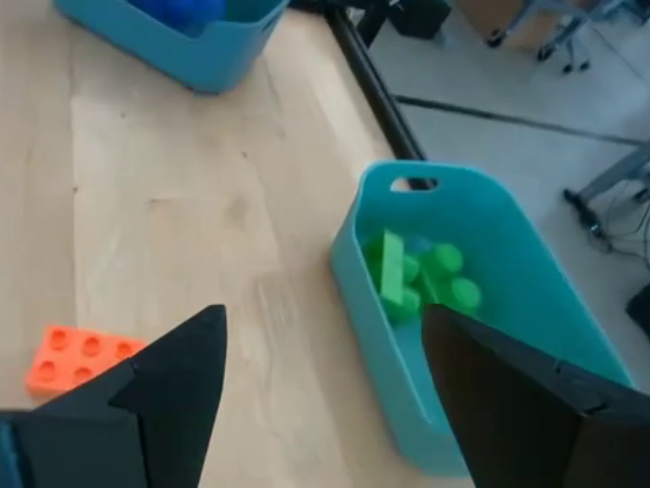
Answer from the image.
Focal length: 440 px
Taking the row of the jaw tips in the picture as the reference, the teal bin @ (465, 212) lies above it.
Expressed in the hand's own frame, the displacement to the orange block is 4.3 inches left, 2.7 inches down and 3.4 inches forward.
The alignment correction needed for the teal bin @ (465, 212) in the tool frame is 5.3 inches right and 1.7 inches down.
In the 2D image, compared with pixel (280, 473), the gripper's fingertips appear higher.
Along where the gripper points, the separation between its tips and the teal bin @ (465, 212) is 9.5 inches.
